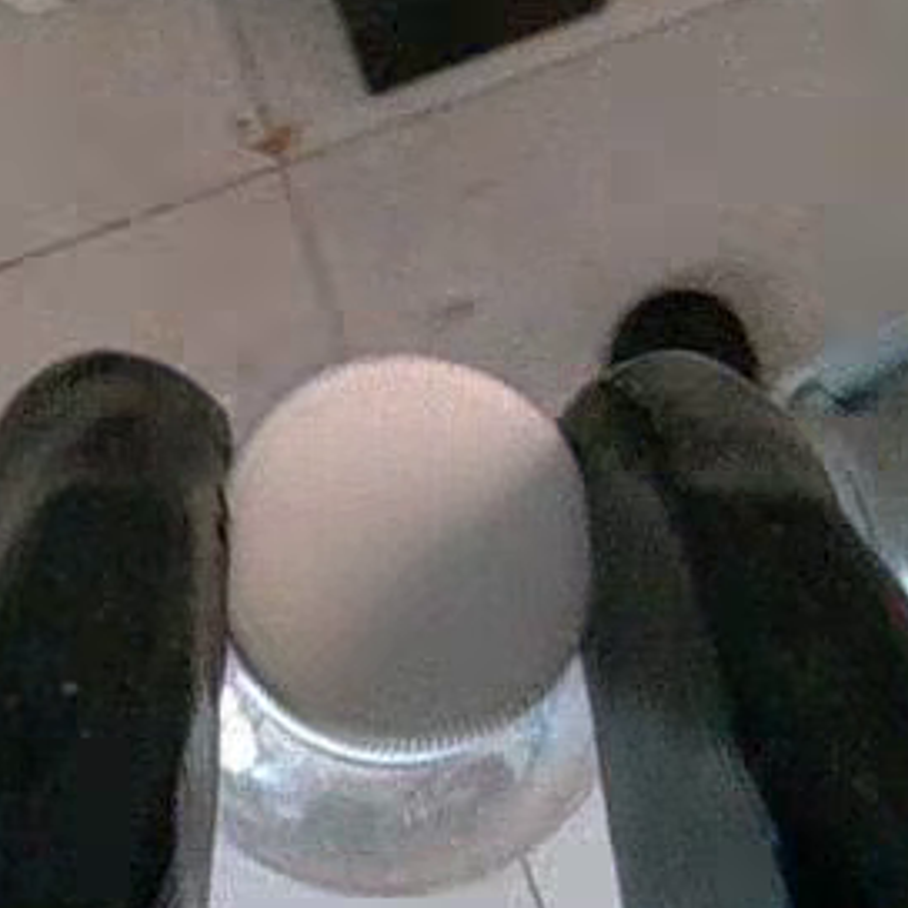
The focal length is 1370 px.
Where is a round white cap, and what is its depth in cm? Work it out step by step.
Position in the image: (405, 529)
Edges: (410, 358), (410, 742)
Apparent size = 742 - 358 = 384 px
True size ≈ 2.6 cm
Depth = focal length * true size / apparent size = 1370 * 2.6 / 384 = 9.3 cm
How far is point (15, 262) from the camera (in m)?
0.66
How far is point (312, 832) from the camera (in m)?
0.11
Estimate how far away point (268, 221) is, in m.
0.64
